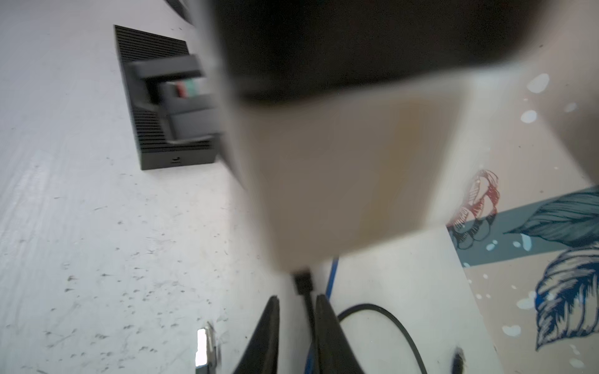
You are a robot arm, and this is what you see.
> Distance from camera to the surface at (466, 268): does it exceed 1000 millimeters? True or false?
False.
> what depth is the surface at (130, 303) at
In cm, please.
Around 16 centimeters.
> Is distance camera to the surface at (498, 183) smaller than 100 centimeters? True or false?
True.
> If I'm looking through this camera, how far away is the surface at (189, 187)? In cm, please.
Looks like 21 centimeters.
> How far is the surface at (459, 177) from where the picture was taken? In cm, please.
The surface at (459, 177) sits about 6 centimeters away.
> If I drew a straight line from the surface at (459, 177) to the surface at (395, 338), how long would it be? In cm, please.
About 30 centimeters apart.
